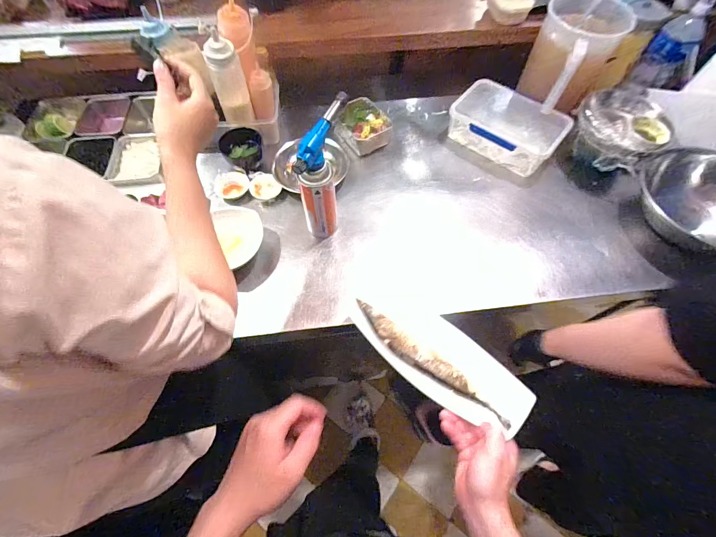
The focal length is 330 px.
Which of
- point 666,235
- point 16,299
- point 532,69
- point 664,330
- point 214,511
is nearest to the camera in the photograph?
point 16,299

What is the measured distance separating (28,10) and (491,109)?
1131 millimetres

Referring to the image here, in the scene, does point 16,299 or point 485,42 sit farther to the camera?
point 485,42

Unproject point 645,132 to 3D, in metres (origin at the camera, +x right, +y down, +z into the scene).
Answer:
(0.598, -0.283, 0.687)

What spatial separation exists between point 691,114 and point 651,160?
0.491 ft

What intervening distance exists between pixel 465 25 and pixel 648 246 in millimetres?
648

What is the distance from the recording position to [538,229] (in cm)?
69.9

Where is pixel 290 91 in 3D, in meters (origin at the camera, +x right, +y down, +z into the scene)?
(-0.167, -0.440, 0.817)

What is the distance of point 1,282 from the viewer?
18.4 cm

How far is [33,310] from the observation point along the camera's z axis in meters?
0.201

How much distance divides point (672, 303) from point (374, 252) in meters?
0.584

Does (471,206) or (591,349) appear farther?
(471,206)

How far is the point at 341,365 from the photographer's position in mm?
1255

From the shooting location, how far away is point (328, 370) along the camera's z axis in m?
1.253

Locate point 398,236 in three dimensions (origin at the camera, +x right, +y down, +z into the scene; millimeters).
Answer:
(87, -69, 712)

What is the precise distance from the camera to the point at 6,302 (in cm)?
19.0

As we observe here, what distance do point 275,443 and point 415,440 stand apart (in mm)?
1013

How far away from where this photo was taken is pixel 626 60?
0.729 m

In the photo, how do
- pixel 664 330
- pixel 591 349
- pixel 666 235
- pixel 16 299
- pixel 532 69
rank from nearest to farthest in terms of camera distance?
pixel 16 299 → pixel 664 330 → pixel 591 349 → pixel 666 235 → pixel 532 69

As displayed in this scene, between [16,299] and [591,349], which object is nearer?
[16,299]

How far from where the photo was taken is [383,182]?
776 millimetres

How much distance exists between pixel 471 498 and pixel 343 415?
2.883 feet

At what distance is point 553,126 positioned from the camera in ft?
2.355
